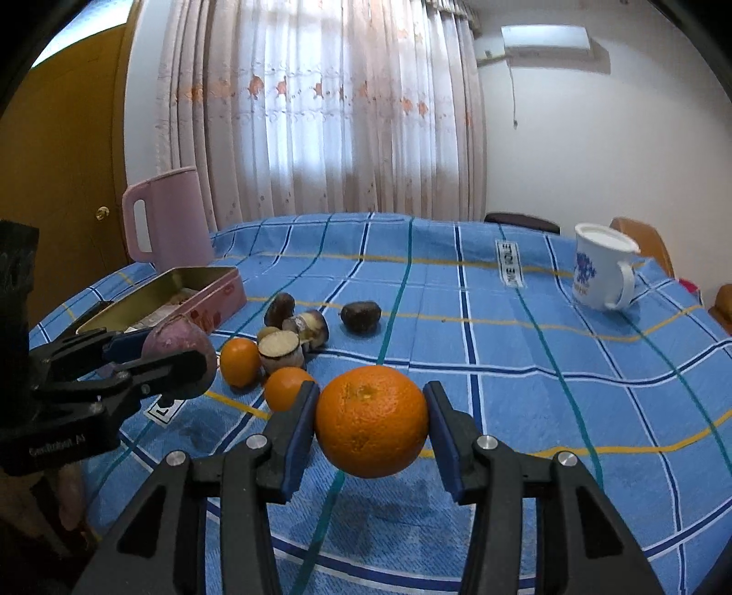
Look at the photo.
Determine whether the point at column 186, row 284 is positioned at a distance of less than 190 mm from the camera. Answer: no
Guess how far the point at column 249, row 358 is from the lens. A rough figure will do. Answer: about 8 in
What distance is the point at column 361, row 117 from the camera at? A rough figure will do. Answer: about 49 in
